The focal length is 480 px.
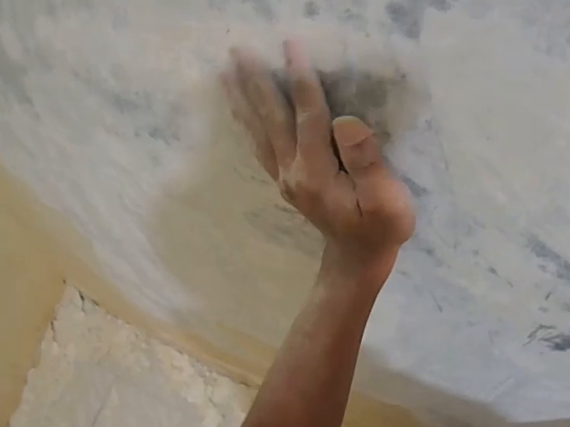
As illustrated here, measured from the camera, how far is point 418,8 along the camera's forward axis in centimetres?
19.2

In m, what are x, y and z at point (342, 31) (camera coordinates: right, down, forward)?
(0.022, -0.090, 0.225)

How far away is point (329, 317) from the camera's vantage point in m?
0.309

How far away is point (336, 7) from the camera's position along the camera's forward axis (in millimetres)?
215

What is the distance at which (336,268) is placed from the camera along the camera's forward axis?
0.308 meters

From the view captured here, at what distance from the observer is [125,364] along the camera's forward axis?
157.6 cm

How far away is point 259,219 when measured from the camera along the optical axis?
0.438 metres

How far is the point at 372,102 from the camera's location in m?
0.251

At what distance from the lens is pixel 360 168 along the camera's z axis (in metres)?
0.249

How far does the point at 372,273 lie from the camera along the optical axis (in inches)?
11.91

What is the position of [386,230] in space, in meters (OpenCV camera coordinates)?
(0.060, 0.010, 0.278)
